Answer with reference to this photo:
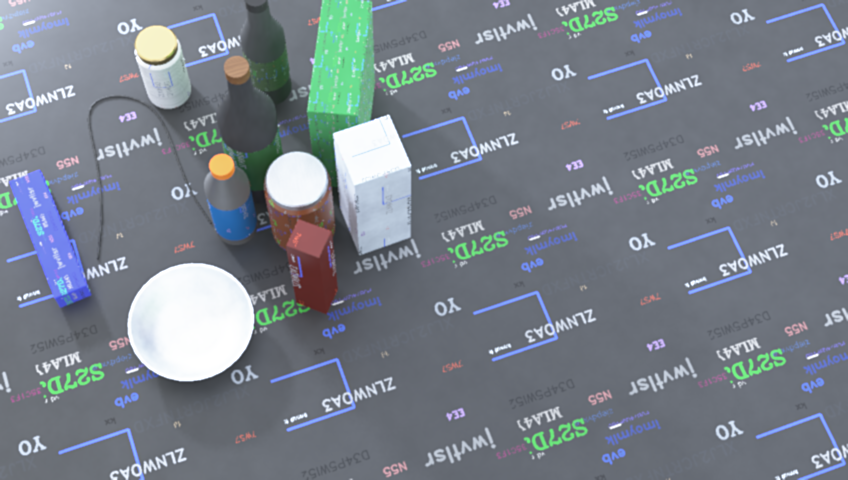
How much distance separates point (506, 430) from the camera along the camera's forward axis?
1897 mm

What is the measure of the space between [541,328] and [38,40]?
0.839 m

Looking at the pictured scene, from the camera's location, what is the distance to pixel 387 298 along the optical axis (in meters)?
1.970

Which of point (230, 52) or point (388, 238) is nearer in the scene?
point (388, 238)

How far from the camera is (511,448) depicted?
188.7 centimetres

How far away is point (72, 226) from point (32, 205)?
2.40 inches

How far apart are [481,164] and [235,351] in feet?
1.422

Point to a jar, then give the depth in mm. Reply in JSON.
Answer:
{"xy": [162, 66], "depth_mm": 1981}

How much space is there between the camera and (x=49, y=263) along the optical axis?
6.390 feet

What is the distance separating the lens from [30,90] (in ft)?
6.871

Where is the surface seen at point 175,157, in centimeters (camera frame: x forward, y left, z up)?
(205.3, 34.7, 11.5)

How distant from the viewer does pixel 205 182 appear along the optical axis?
1.889 metres

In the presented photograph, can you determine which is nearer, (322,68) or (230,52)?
(322,68)

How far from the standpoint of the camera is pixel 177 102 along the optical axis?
2.070 metres

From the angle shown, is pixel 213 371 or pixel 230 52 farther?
pixel 230 52

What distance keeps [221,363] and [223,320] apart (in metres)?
0.066

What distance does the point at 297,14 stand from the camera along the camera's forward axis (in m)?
2.151

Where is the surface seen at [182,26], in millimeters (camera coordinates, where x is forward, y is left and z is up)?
(2141, 351, 310)
